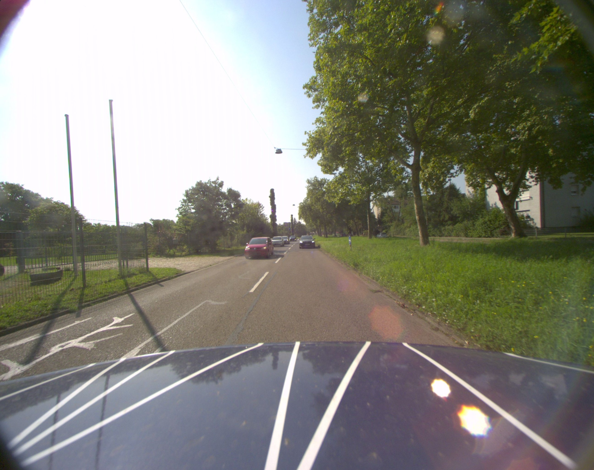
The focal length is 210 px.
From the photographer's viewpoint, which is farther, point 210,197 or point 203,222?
point 210,197

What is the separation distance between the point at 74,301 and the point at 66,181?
6393 mm

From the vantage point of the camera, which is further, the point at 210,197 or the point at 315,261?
the point at 210,197

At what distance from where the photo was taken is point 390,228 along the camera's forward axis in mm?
67974

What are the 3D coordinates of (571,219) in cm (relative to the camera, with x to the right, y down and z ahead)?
(3477, -221, 2650)

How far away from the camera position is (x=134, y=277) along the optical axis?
7.82 metres

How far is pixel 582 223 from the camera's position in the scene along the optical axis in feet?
86.4

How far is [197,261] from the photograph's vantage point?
14.0 meters

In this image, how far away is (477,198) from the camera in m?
31.8

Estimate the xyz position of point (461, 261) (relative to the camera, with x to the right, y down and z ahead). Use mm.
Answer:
(4716, 691, 6011)

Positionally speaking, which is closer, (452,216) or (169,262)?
(169,262)

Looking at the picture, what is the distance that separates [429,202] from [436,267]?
137 feet

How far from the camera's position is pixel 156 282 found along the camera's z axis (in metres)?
7.46

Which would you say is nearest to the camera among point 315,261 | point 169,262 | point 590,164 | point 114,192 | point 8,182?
point 114,192

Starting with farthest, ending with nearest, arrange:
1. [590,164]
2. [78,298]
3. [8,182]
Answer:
[8,182], [590,164], [78,298]

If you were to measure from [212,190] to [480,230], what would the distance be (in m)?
36.4

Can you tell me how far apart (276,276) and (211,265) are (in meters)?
5.59

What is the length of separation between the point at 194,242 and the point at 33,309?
17047 mm

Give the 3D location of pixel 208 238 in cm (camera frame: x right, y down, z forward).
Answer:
(-893, 8, 2080)

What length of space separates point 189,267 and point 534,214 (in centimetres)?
4039

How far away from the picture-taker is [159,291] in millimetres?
6693

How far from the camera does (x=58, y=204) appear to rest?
3415 cm

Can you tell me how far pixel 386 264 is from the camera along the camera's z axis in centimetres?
752
